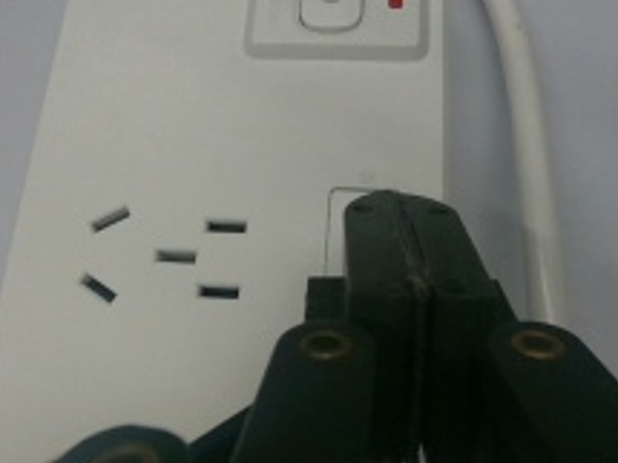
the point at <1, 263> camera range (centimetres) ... 15.2
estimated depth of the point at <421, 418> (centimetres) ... 7.7
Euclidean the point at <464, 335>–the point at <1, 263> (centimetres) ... 12.1
